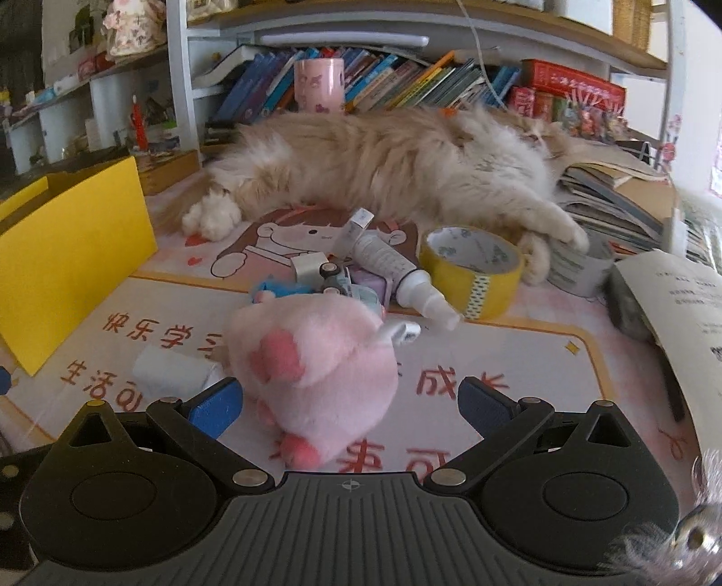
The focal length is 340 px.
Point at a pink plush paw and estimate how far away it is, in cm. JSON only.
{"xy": [276, 361], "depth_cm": 11.5}
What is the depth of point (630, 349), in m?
0.22
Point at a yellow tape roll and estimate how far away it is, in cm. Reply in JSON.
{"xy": [472, 277], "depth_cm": 23.3}
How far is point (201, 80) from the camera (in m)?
0.53
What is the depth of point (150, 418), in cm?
7.4
